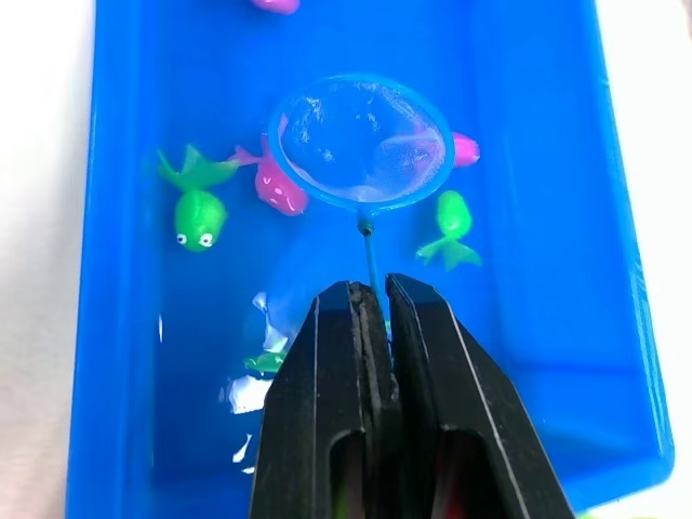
<question>Check whether the pink fish @ (275, 186) lies at a greater depth than the point at (322, 369).</question>
<answer>yes</answer>
<question>Depth of the point at (88, 423) from the viewer? Measure in millimetres.</question>
<answer>The depth at the point at (88, 423) is 87 mm.</answer>
<question>Roughly how far is the pink fish @ (275, 186) from the point at (168, 163) in the actual scene? Measure in millimetres.</question>
<answer>The distance separating the pink fish @ (275, 186) and the point at (168, 163) is roughly 42 mm.</answer>
<question>Find the distance between the point at (197, 230) and the camera. Measure in millimetres.</question>
<answer>The camera sees the point at (197, 230) at a depth of 156 mm.</answer>
